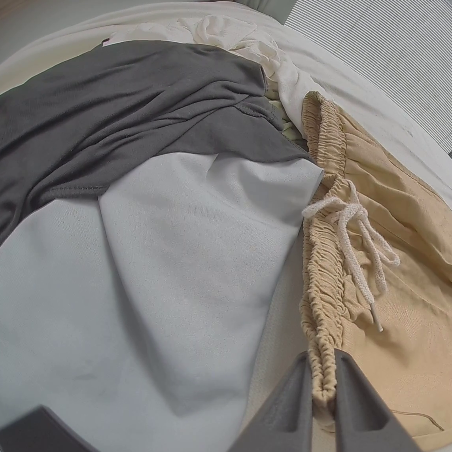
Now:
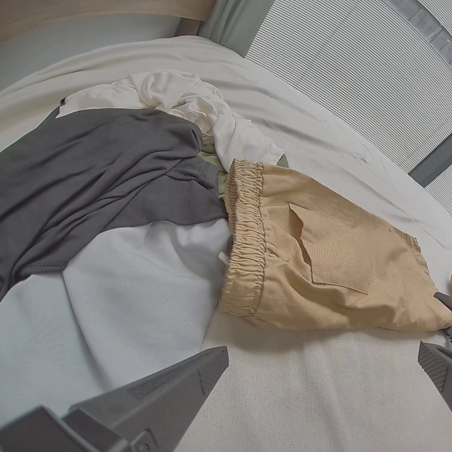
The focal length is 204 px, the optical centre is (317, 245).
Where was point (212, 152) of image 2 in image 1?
[275, 98]
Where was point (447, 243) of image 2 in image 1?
out of view
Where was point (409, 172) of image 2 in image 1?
[449, 154]
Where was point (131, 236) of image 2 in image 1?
[194, 165]
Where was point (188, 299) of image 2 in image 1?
[260, 245]
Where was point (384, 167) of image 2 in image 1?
[427, 144]
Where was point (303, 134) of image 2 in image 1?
[355, 98]
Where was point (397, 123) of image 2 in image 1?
[440, 101]
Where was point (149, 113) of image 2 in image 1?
[209, 49]
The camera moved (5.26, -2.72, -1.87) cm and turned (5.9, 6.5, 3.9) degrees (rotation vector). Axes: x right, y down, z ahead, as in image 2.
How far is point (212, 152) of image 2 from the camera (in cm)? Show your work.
Match in image 1: (275, 98)
Lens distortion: too large to triangulate
Depth by eye ≈ 24.2 cm
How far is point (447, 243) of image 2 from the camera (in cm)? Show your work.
Match in image 1: out of view, so can't triangulate
Depth by eye ≈ 80.7 cm
